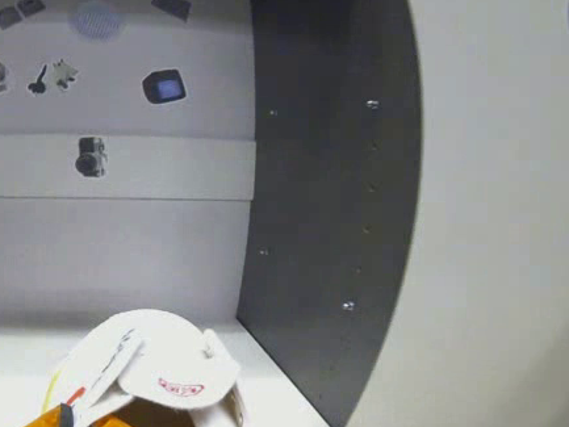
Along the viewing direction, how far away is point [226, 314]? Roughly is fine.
Close to 0.51 m.

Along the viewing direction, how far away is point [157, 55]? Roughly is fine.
Close to 0.43 m.

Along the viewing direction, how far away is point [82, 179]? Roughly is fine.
Close to 0.41 m.

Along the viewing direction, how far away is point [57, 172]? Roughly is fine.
Close to 0.39 m.

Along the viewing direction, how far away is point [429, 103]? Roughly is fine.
Close to 0.23 m.

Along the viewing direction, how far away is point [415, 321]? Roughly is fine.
Close to 0.23 m.

